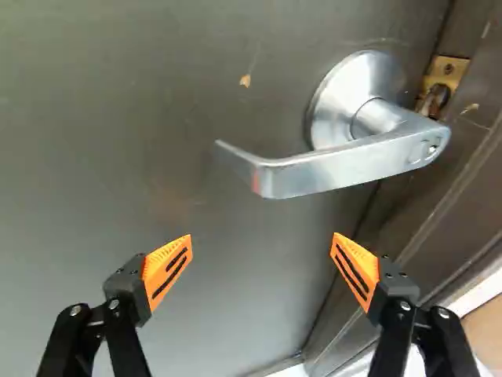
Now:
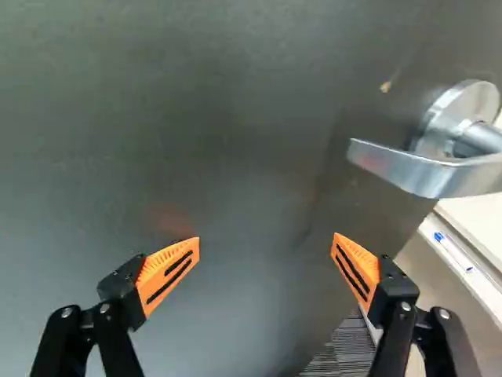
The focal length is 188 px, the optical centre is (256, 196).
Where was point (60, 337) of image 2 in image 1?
on the gripper
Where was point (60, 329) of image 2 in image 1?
on the gripper
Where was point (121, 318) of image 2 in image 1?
on the gripper
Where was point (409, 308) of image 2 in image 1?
on the gripper
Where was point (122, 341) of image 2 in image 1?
on the gripper
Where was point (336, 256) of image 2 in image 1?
on the gripper
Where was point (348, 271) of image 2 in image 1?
on the gripper
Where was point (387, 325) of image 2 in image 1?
on the gripper
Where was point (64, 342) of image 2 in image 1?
on the gripper
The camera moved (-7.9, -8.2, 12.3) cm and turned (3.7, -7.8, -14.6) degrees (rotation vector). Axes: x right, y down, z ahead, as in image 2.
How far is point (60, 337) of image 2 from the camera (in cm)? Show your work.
Match in image 1: it moves with the camera, so can't triangulate
Depth ≈ 8.6 cm
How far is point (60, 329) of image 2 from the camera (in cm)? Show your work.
Match in image 1: it moves with the camera, so can't triangulate
Depth ≈ 9.0 cm
